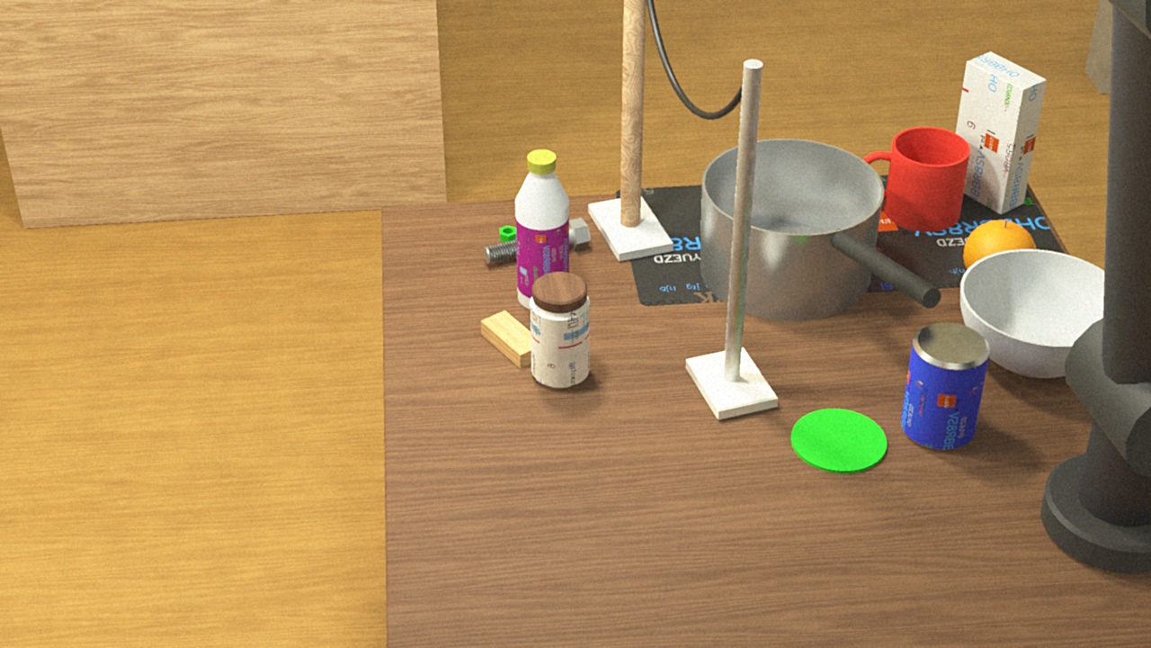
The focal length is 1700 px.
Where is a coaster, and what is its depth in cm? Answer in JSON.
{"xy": [838, 441], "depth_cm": 170.6}
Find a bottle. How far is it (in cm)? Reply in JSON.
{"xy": [540, 224], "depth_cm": 181.9}
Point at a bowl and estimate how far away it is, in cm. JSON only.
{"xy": [1031, 307], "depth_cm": 186.3}
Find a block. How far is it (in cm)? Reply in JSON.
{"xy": [508, 337], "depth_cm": 182.0}
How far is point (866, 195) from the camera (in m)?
1.93
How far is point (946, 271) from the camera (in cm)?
194.9
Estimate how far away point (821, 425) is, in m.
1.73
